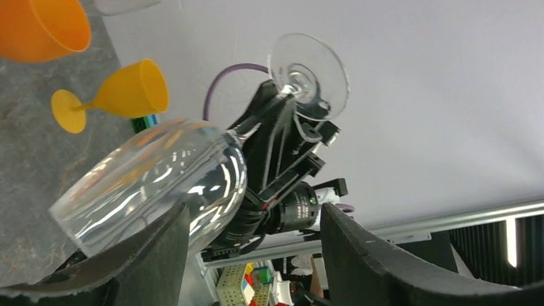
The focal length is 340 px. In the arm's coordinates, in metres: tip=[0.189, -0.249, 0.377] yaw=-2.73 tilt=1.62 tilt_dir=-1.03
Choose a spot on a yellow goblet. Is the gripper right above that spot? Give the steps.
Yellow goblet: at (133, 94)
Where the gripper would land: (200, 222)
Offset right in the picture ≈ 0.082 m, ignoring height (the point only appears left of the landing spot because of the viewpoint)
Offset up in the picture ≈ 0.353 m
Picture right, in the arm's axes = (cos(yaw), sin(yaw)) = (cos(-2.73), sin(-2.73)) = (-0.916, -0.400)
Picture up, in the arm's axes = (-sin(yaw), cos(yaw)) = (0.400, -0.916)
Move = offset right × picture right + offset up × picture up = 0.082 × (-0.916, -0.400) + 0.353 × (0.400, -0.916) = (0.066, -0.356) m
Goal = tip + move = (0.189, -0.249) + (0.066, -0.356) = (0.255, -0.605) m
Distance to move = √(0.066² + (-0.356)²) = 0.362 m
Lined up (within 0.02 m)? 0.362 ≥ 0.02, so no
